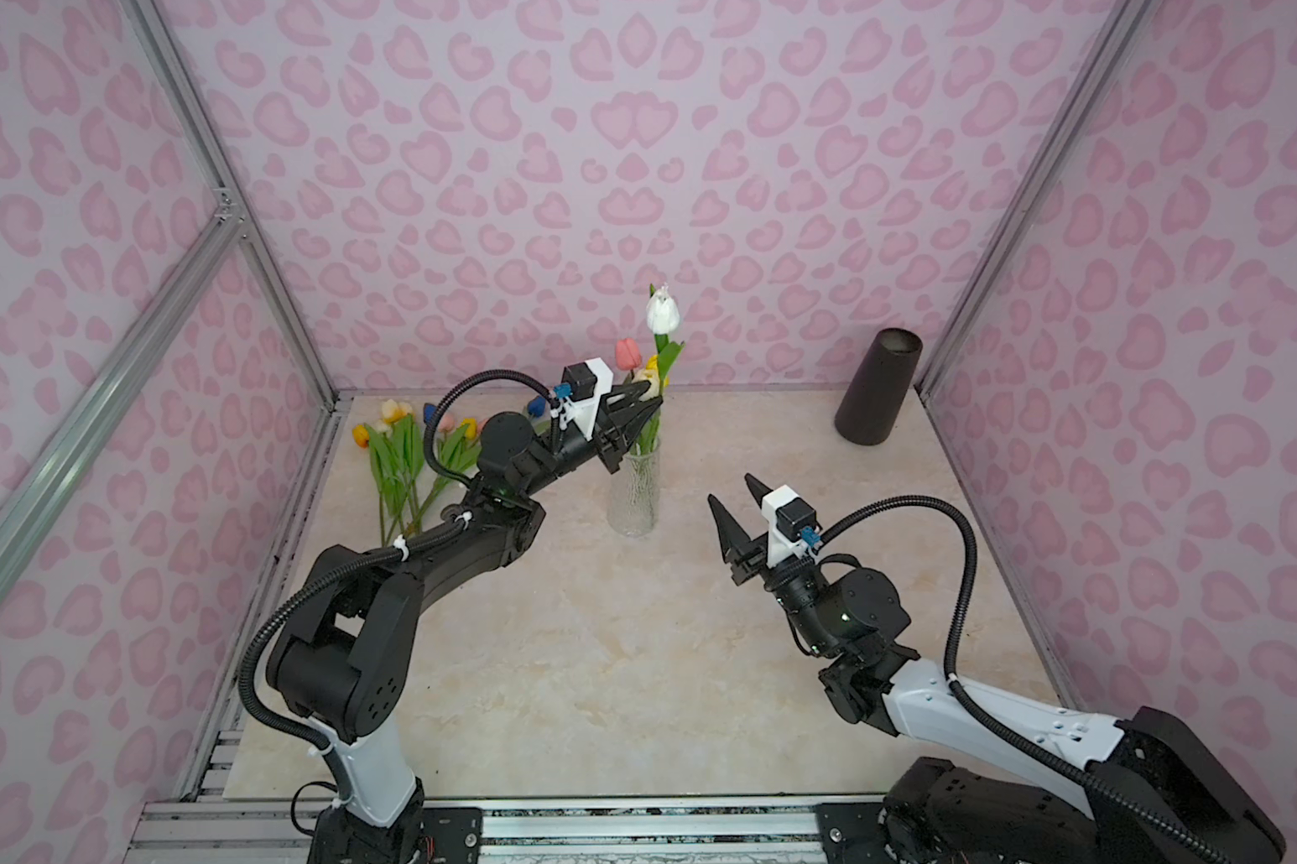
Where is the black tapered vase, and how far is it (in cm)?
(884, 371), 103.4 cm
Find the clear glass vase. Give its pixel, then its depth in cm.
(633, 504), 101.2 cm
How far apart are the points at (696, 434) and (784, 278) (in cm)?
31.6
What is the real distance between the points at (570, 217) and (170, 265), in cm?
56.0
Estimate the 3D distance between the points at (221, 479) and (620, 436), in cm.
62.7
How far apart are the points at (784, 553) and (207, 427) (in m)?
0.812
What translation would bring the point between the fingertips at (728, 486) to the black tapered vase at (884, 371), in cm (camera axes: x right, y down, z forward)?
32.0, -17.0, 29.4
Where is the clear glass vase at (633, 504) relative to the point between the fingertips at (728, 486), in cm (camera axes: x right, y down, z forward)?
-9.5, 4.8, 27.2
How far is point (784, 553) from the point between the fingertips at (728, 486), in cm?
10.5
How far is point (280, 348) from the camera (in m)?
1.105
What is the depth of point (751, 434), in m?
1.171
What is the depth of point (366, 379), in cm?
124.1
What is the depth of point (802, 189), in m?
0.965
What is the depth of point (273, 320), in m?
1.082
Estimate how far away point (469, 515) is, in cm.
62.2
